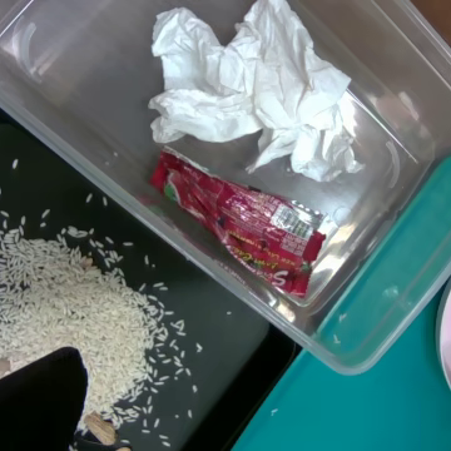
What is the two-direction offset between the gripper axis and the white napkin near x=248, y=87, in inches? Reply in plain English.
0.8 inches to the left and 1.5 inches up.
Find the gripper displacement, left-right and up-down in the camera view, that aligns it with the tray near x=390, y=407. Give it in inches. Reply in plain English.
That's 3.7 inches to the right and 8.9 inches down.
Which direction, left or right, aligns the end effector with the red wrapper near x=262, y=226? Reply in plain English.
left
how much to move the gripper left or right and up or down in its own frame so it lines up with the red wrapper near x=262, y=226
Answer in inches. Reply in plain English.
The sideways and vertical offset from the gripper's axis to the red wrapper near x=262, y=226 is 0.6 inches to the left and 2.4 inches down.
